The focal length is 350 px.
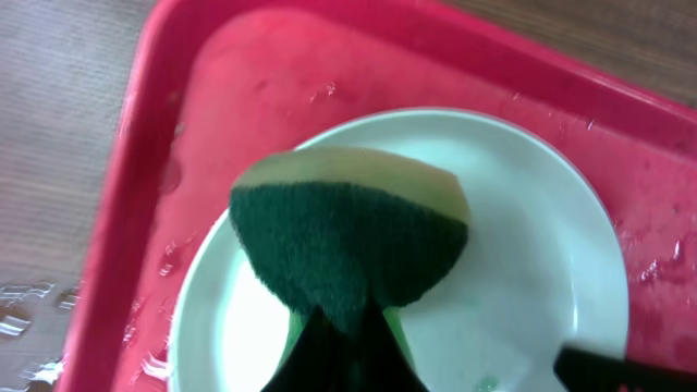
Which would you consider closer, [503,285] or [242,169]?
[242,169]

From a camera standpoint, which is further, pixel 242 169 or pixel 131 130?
pixel 242 169

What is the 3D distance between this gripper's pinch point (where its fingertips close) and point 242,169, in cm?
7.3

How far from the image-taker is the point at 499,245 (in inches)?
6.14

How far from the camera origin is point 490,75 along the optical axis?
0.480ft

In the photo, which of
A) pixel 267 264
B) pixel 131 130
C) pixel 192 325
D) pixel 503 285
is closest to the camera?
pixel 267 264

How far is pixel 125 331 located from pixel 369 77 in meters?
0.14

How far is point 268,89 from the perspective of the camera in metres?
0.14

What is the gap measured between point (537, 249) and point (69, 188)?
19.3 centimetres

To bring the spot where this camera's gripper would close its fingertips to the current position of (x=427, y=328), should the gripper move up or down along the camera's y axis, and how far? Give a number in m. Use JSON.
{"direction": "down", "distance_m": 0.024}

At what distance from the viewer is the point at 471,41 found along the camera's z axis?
135 mm

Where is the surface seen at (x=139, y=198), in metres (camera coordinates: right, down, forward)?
(-0.075, 0.001, 0.126)

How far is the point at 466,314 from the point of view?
0.16 metres

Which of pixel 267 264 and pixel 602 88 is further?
pixel 602 88

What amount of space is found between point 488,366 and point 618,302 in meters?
0.07

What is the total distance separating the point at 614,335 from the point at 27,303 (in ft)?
0.85

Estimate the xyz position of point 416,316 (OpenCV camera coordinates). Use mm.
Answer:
(29, 52, 154)

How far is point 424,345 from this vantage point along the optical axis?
0.16 metres

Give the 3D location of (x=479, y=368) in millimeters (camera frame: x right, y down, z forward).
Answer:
(60, 79, 162)

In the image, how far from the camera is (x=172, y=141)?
131 mm

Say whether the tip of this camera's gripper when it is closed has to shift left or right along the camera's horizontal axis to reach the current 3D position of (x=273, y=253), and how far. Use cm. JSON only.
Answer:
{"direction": "left", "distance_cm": 1.8}

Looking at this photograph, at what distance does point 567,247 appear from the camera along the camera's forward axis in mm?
164

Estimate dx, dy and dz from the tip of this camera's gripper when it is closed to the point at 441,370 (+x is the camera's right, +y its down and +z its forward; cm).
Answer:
(4.3, 4.5, 6.4)

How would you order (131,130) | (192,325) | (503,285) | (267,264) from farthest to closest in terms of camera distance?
(503,285)
(192,325)
(131,130)
(267,264)

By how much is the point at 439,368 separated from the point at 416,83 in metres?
0.13

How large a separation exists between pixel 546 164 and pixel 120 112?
0.568 ft

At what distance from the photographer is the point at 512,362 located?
0.17 meters
